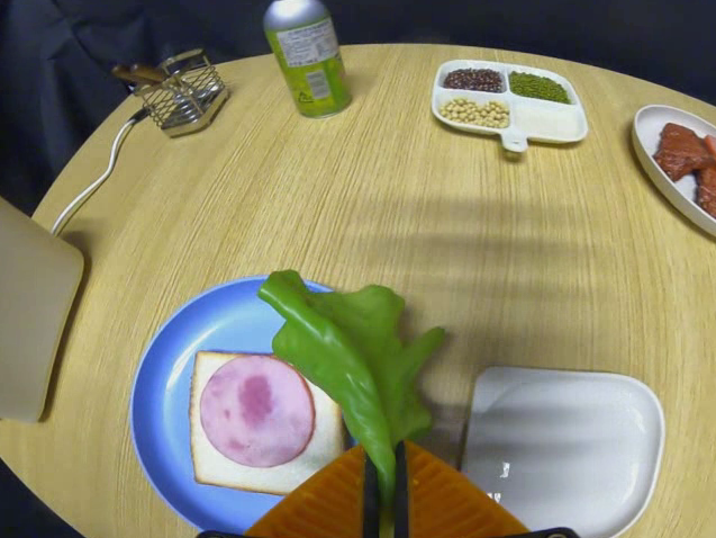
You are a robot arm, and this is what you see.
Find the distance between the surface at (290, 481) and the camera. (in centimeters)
Approximately 18.5 centimeters

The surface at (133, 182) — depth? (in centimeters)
Approximately 39.4 centimeters

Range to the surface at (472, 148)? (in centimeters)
Approximately 31.1 centimeters

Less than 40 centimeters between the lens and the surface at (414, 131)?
Yes

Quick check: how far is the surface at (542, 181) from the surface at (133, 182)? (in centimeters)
Approximately 45.7 centimeters

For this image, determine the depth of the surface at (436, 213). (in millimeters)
Approximately 280 millimeters

